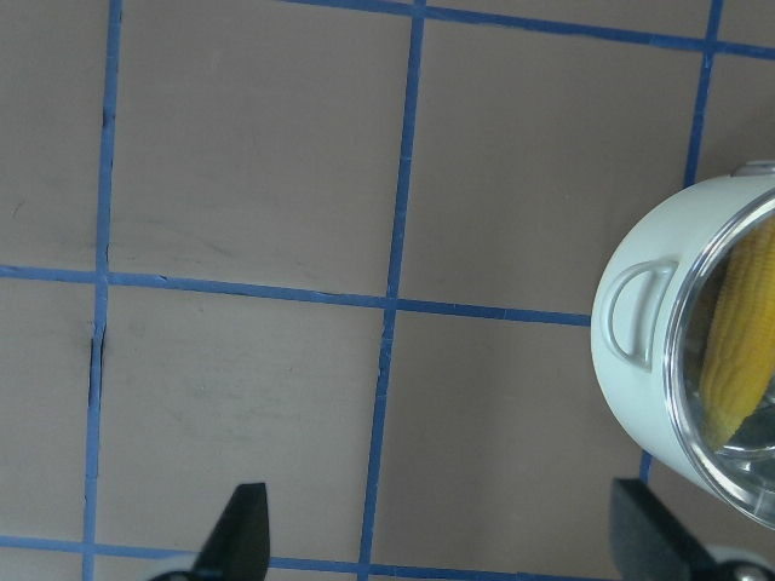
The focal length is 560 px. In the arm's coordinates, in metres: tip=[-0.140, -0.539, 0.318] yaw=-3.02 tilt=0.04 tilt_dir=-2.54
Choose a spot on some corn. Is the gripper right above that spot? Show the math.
Corn: pixel (739, 368)
Where the gripper would land: (393, 327)
Offset right in the picture ≈ 0.247 m
Offset up in the picture ≈ -0.023 m
Picture right, in the arm's axes = (cos(yaw), sin(yaw)) = (cos(-3.02), sin(-3.02)) = (-0.993, -0.121)
Picture up, in the arm's axes = (-sin(yaw), cos(yaw)) = (0.121, -0.993)
Move = offset right × picture right + offset up × picture up = 0.247 × (-0.993, -0.121) + (-0.023) × (0.121, -0.993) = (-0.248, -0.007) m
New position = tip + move = (-0.140, -0.539) + (-0.248, -0.007) = (-0.388, -0.546) m
Length of the move = √((-0.248)² + (-0.007)²) = 0.248 m
Lined up (within 0.02 m)? 0.248 ≥ 0.02, so no
